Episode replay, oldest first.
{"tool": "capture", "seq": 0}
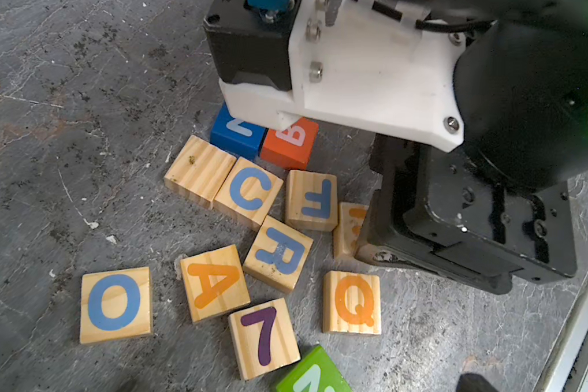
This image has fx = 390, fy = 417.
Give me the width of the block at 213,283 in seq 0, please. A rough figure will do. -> 30 millimeters
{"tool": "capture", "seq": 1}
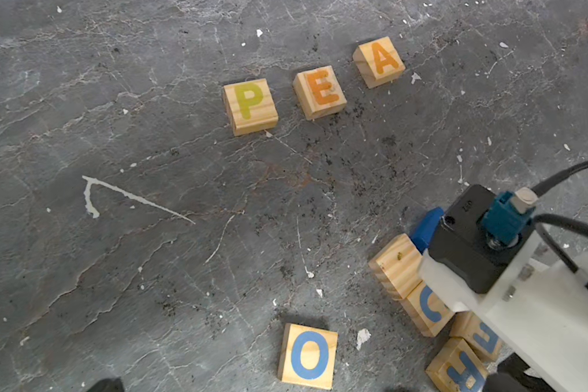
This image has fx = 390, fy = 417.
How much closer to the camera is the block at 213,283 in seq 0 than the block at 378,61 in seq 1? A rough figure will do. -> 104 millimeters
